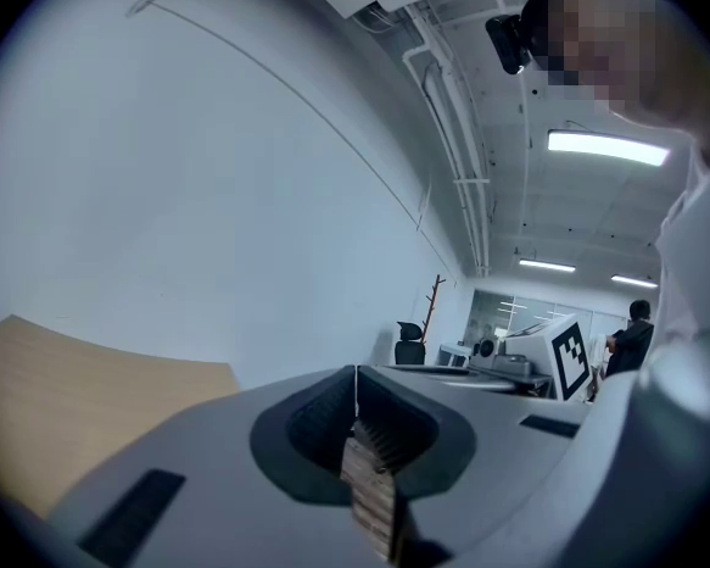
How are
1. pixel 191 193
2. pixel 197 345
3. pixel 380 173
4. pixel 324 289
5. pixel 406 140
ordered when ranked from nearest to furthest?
pixel 191 193 → pixel 197 345 → pixel 324 289 → pixel 380 173 → pixel 406 140

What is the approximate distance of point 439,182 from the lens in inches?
82.31

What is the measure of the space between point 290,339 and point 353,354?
0.593 metres

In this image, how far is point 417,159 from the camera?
1610 millimetres

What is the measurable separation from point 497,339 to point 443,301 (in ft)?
10.212

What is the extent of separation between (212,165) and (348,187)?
2.498ft

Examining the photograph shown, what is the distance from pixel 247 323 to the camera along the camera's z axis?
2.495 feet

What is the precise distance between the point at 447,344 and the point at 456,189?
300.3 centimetres

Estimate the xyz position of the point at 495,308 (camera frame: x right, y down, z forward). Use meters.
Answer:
(3.241, 0.609, 3.661)

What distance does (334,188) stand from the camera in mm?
981

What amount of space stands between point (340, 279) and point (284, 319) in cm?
42.4

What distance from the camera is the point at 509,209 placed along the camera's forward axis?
106.09 inches

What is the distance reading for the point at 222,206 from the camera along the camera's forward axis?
595 millimetres

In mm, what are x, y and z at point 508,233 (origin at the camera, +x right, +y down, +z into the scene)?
(3003, -955, 2902)

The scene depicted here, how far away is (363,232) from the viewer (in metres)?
1.231

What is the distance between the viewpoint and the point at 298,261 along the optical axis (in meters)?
0.908

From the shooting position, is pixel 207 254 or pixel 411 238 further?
pixel 411 238

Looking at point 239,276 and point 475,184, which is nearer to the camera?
point 239,276

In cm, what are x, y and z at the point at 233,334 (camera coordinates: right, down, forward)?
(-53.9, 23.0, 71.5)

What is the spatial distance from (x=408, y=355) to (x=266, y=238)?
4.334ft

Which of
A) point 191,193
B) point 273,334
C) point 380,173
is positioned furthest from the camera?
point 380,173

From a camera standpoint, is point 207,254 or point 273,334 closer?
point 207,254

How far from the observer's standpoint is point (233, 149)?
1.830ft
